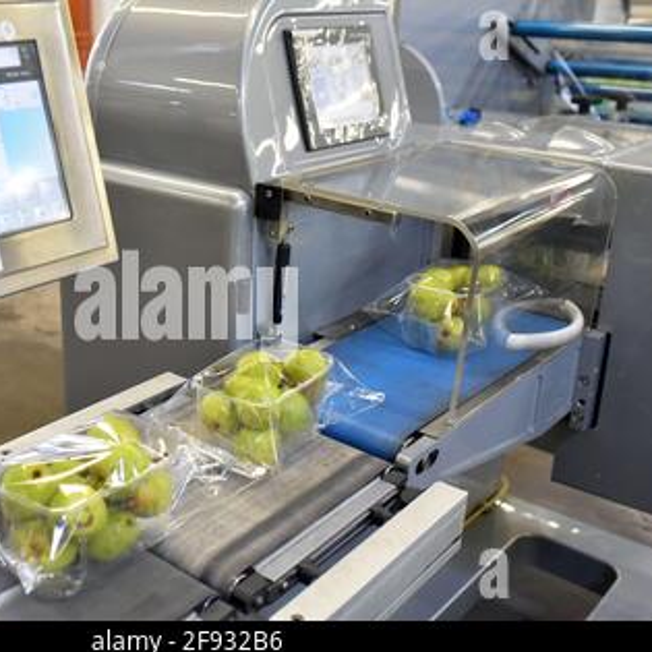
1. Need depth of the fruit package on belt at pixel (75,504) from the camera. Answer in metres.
1.315 m
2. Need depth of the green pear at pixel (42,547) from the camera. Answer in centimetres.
132.5 cm
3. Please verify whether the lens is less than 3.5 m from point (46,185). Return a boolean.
True
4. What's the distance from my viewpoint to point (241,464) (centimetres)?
153.8 cm
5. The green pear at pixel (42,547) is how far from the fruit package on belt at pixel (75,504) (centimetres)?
5.6 cm
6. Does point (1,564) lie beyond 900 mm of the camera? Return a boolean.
True
